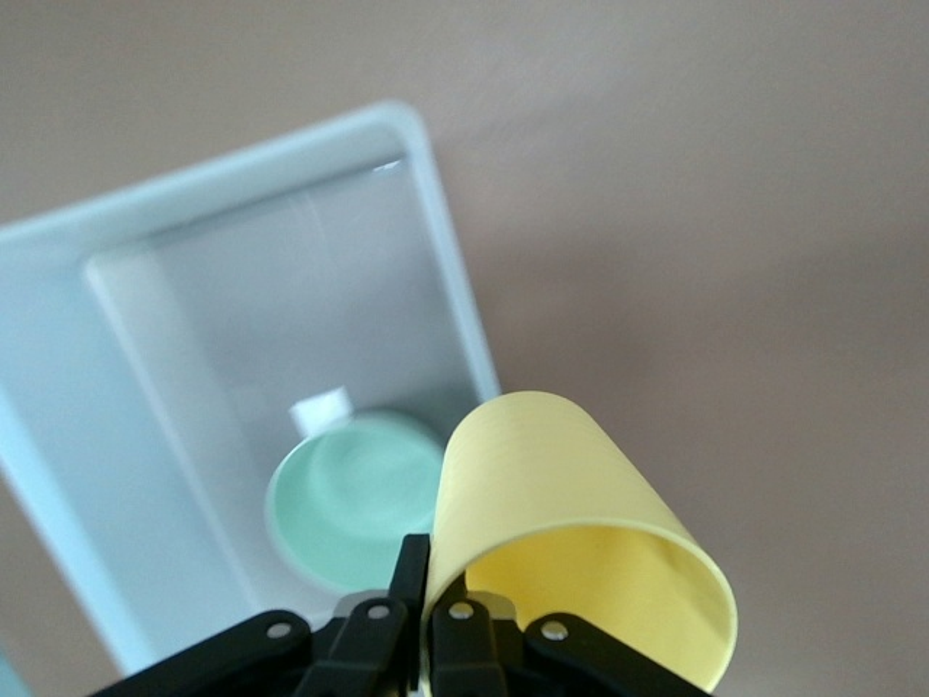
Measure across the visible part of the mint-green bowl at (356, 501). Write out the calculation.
Physical span ≈ 12.5 cm
Opposite edges: (298, 571), (413, 420)
Apparent span = √((413 - 298)² + (571 - 420)²) = 190 px
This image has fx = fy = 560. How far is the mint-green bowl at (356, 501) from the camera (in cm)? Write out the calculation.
Depth = focal length × physical span / apparent span = 560 × 12.5 / 190 = 36.8 cm
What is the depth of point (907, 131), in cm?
31.7
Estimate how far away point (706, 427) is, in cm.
37.5
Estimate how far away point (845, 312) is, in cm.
35.0
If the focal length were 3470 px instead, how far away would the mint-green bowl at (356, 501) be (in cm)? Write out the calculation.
Depth = focal length × physical span / apparent span = 3470 × 12.5 / 190 = 228.3 cm
